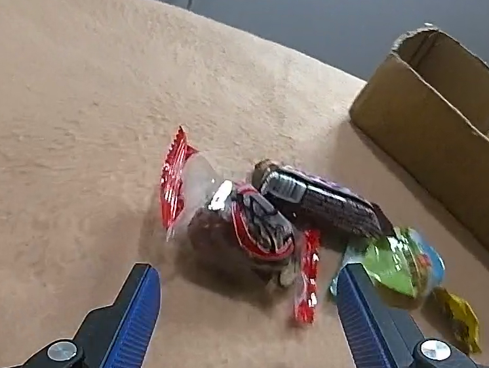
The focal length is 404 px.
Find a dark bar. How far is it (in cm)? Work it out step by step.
Location: (322, 199)
Edge pixels: (313, 228), (331, 181)
Apparent span = √((331 − 313)² + (228 − 181)²) = 50 px
Real span ≈ 2.4 cm
Distance from the camera = focal length × real span / apparent span = 404 × 2.4 / 50 = 19.4 cm
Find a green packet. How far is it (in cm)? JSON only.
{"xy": [401, 264], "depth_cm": 18.7}
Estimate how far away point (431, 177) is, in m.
0.259
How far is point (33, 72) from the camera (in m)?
0.198
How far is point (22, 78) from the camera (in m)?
0.192
